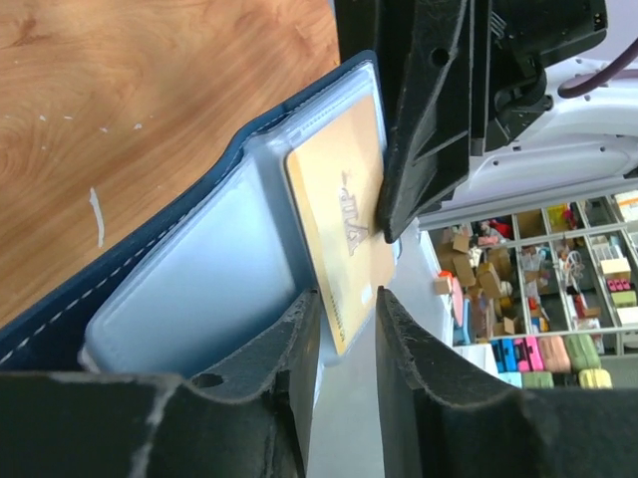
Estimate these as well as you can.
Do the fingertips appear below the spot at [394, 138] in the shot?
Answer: yes
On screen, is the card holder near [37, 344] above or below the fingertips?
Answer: below
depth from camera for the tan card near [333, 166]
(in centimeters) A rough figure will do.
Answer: roughly 15 cm
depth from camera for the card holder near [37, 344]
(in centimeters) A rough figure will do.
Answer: roughly 8 cm
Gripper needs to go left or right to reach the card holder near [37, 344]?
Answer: left
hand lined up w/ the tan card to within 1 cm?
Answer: no
